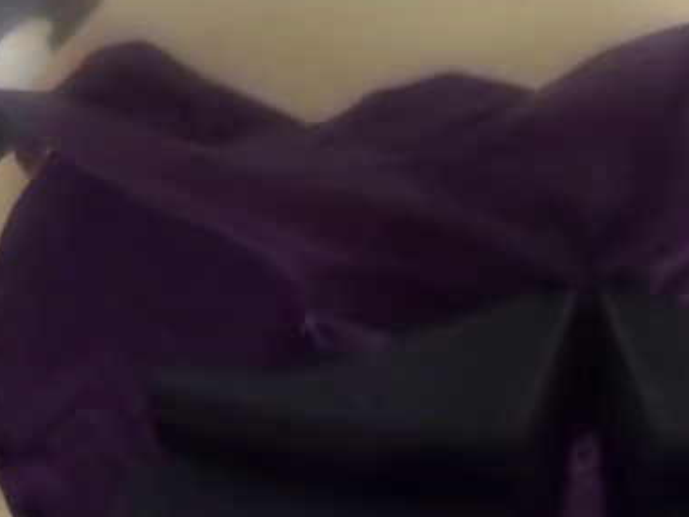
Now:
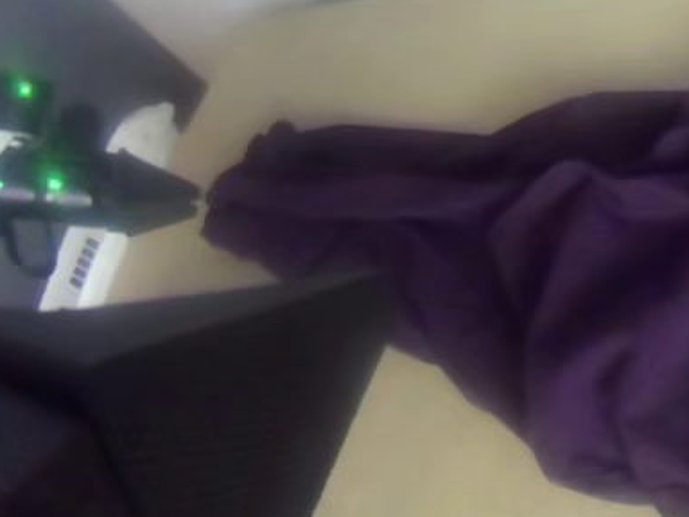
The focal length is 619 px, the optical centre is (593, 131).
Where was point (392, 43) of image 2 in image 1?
[269, 10]
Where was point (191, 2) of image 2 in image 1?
out of view
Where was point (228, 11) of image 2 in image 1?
out of view
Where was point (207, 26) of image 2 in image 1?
out of view
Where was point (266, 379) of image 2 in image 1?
on the gripper
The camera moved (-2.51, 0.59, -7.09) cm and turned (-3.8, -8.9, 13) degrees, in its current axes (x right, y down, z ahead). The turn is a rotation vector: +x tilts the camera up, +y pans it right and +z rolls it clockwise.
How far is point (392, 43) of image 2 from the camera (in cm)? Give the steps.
In image 1: (269, 10)
Lens distortion: too large to triangulate
Depth by eye ≈ 55.9 cm
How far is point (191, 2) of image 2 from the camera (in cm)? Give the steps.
In image 1: out of view, so can't triangulate
Depth by eye ≈ 106.3 cm
